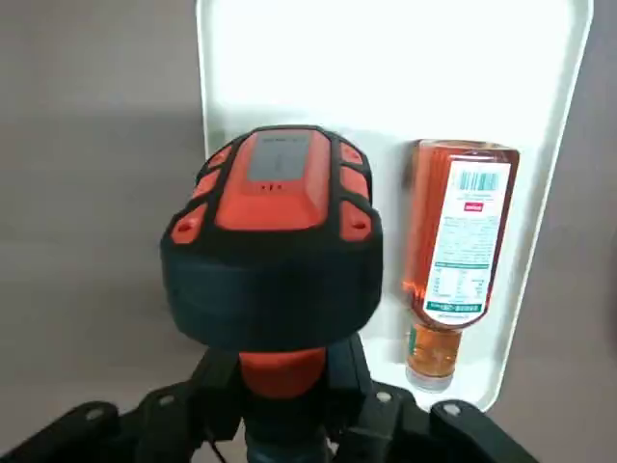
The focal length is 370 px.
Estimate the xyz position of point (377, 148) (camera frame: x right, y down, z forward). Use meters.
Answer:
(0.051, -0.068, 0.291)

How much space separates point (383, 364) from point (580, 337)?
7.15 inches

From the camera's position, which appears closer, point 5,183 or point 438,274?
point 438,274

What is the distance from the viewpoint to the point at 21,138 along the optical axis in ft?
1.001

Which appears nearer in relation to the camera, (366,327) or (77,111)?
(77,111)

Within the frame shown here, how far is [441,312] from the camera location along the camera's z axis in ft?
0.884

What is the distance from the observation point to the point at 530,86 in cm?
27.0

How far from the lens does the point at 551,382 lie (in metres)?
0.357

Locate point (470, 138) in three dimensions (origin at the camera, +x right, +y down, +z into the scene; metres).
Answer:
(0.123, -0.075, 0.286)

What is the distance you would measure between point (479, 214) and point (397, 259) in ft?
0.308

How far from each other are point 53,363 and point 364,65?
1.360ft

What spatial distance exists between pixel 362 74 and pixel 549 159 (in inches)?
6.29

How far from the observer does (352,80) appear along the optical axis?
0.905 feet

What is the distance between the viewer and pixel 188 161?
304 mm

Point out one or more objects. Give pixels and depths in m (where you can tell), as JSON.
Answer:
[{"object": "barcode scanner", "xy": [275, 241]}, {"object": "tray", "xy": [385, 58], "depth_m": 0.270}, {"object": "Oriental Leaf beverage", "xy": [454, 260], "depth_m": 0.255}]

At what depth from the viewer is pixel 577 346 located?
343 millimetres

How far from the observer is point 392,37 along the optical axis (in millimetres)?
265

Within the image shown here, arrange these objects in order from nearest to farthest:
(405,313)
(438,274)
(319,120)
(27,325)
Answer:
(438,274), (319,120), (405,313), (27,325)
